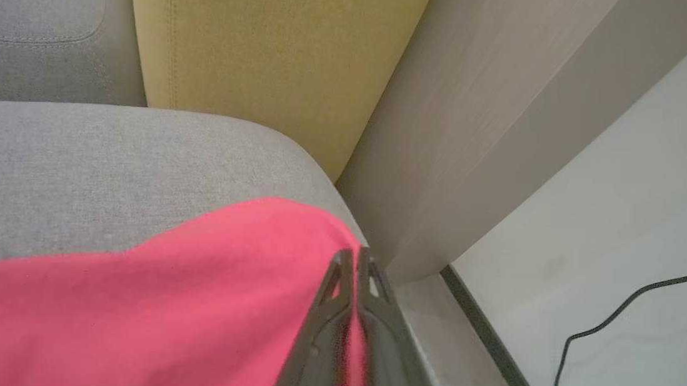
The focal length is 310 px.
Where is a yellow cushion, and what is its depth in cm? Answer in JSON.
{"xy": [277, 57], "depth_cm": 33.9}
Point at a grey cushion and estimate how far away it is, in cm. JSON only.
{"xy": [79, 176], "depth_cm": 18.9}
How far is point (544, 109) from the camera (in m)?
0.342
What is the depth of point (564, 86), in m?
0.319
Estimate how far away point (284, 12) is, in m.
0.305
